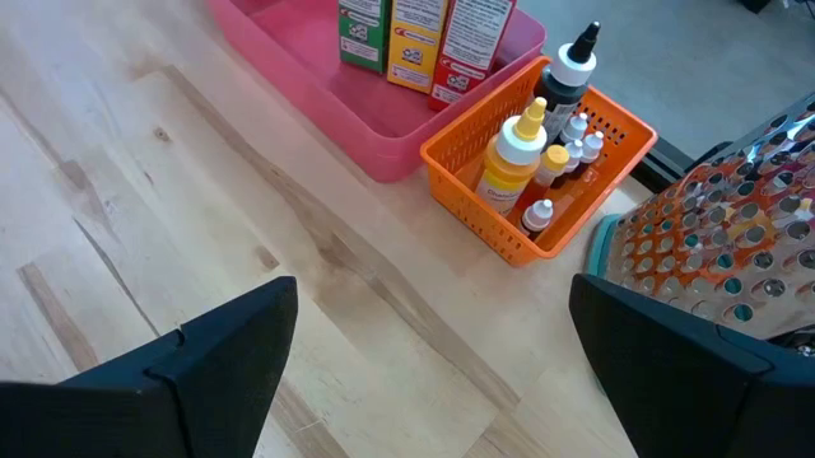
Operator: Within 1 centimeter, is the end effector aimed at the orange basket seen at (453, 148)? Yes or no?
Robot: no
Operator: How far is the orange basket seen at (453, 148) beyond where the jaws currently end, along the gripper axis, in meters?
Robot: 0.217 meters
